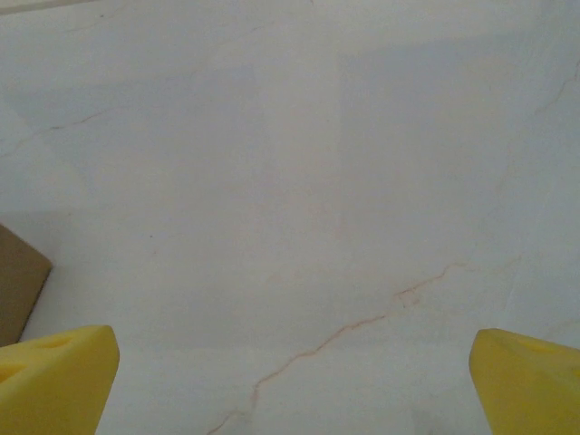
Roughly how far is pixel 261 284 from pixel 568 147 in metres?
0.184

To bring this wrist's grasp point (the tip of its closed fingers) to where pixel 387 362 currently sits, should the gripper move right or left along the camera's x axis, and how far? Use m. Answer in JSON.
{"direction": "right", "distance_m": 0.039}

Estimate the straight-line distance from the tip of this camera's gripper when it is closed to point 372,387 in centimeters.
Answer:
6.6

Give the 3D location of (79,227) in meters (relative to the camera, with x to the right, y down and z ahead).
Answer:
(-0.125, 0.006, 0.212)

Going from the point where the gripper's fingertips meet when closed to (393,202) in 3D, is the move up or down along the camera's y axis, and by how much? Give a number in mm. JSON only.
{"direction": "up", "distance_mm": 42}

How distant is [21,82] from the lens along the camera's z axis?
0.326 m

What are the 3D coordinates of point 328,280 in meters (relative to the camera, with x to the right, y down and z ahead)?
(0.019, 0.030, 0.170)

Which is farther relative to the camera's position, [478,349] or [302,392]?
[302,392]

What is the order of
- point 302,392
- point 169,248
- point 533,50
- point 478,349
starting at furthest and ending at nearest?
point 533,50 > point 169,248 > point 302,392 > point 478,349

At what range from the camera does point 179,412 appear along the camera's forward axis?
14.5cm

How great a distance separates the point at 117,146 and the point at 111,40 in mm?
169

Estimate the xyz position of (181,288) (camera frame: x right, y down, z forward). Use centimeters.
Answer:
(-5.3, 3.6, 17.8)

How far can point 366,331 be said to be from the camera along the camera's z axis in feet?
0.503

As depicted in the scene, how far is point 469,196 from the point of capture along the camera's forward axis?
7.31 inches

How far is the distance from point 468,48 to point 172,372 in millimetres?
286

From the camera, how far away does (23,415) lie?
63mm

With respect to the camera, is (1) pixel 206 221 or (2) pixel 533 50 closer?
(1) pixel 206 221

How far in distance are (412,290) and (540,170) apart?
101mm

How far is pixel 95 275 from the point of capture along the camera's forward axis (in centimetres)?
19.0

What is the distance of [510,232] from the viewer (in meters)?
0.170

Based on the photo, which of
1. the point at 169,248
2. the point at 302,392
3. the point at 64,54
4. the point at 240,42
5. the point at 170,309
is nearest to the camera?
the point at 302,392

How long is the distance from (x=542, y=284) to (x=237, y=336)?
136 millimetres

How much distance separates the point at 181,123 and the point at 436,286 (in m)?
0.199

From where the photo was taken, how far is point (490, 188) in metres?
0.187

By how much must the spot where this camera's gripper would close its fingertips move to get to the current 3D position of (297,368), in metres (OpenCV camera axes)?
(0.003, 0.030, 0.055)

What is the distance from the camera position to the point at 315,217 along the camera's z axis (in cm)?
19.2

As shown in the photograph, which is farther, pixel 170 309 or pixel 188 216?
pixel 188 216
